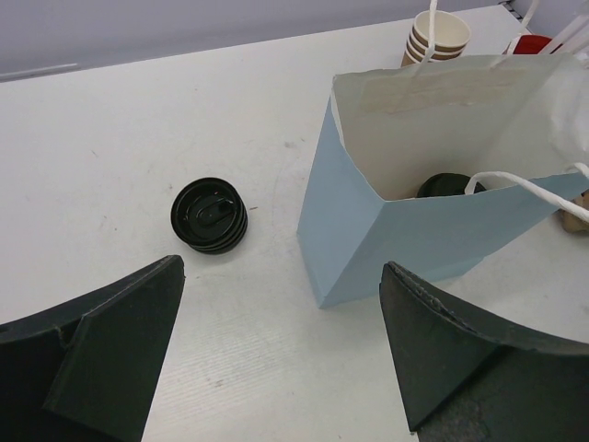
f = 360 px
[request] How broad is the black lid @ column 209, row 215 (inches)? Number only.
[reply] 3.7
